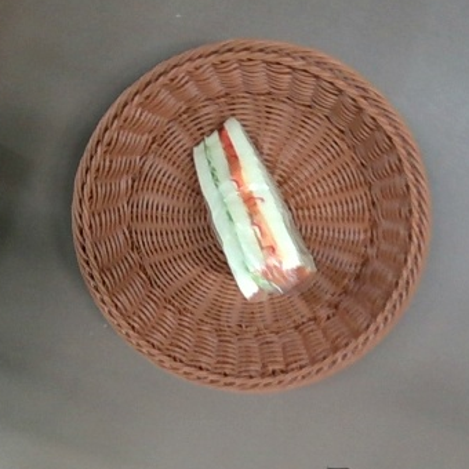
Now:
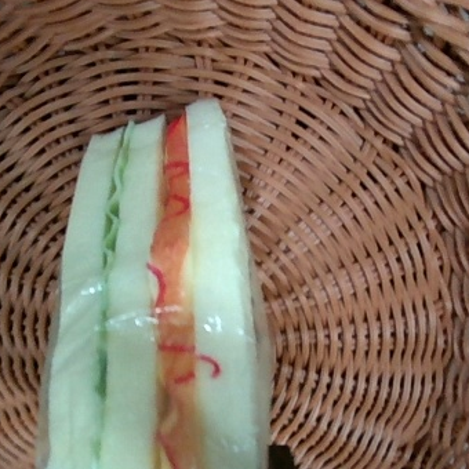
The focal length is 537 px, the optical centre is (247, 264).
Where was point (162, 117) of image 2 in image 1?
[216, 131]
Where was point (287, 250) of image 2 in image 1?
[281, 162]
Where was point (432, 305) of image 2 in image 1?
[349, 163]
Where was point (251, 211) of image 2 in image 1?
[262, 153]
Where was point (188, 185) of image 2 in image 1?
[234, 150]
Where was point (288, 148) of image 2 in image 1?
[267, 123]
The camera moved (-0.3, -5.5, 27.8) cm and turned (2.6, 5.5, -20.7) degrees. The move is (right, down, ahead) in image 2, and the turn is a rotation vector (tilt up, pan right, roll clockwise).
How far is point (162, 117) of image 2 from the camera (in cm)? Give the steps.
Match in image 1: (216, 131)
Lens distortion: small
Without the rotation = (216, 131) rotated by (-2.6, -5.5, 20.7) degrees = (210, 144)
Disparity in x = 210 - 162 = 48 px
Pixels from centre = 210 - 247 = -37 px
Depth = (focal length * move right - pixels from centre * move ahead) / disparity = (537 * (-0.3) - (-37) * 27.8) / 48 = (-161.1 - (-1028.6)) / 48 = 867.5 / 48 = 18.1 cm
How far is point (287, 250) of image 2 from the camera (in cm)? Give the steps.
Match in image 1: (281, 162)
Lens distortion: small
Without the rotation = (281, 162) rotated by (-2.6, -5.5, 20.7) degrees = (260, 196)
Disparity in y = 196 - 250 = -54 px
Pixels from centre = 196 - 264 = -68 px
Depth = (focal length * move down - pixels from centre * move ahead) / disparity = (537 * (-5.5) - (-68) * 27.8) / (-54) = (-2953.5 - (-1890.4)) / (-54) = -1063.1 / (-54) = 19.7 cm
